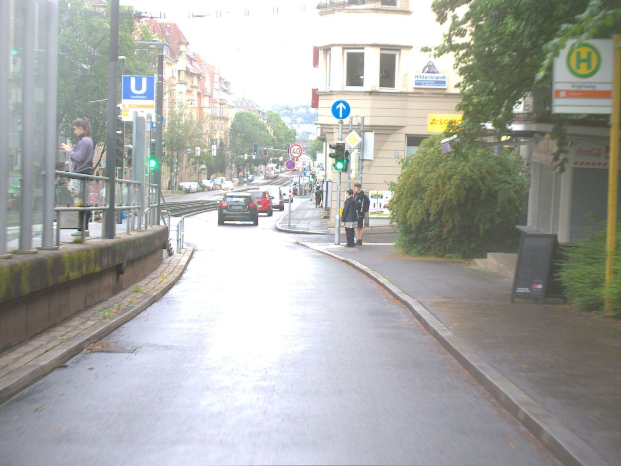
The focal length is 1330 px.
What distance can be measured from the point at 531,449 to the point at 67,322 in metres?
8.04

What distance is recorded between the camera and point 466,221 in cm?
3208

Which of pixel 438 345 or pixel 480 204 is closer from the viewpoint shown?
pixel 438 345

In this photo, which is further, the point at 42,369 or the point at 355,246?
the point at 355,246

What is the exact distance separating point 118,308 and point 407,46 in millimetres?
36218

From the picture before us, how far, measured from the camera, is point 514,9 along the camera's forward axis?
18.2m

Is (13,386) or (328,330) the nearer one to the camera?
(13,386)

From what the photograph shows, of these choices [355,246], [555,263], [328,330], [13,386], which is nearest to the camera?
[13,386]

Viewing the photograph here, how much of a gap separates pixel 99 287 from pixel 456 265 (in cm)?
1392

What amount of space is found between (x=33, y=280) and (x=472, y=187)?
66.7ft

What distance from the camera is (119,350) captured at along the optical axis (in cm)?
1361

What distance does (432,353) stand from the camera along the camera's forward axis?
13.6 m

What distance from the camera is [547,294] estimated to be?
63.9 ft

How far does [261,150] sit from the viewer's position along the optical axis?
176 feet

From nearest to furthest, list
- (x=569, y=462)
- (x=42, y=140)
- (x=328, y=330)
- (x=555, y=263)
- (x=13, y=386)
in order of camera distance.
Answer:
(x=569, y=462), (x=13, y=386), (x=42, y=140), (x=328, y=330), (x=555, y=263)

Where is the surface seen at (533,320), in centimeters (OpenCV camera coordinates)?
(277, 107, 1649)

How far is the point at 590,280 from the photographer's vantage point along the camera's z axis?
57.9 feet

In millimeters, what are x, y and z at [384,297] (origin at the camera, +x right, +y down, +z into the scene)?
(1191, 1032, 21494)

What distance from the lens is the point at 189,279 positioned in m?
24.6

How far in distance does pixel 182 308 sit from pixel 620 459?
11933 mm

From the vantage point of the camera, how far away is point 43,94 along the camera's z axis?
540 inches

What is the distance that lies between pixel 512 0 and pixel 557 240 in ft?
12.2

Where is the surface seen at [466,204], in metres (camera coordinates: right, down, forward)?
(3.70, -0.68, 31.52)
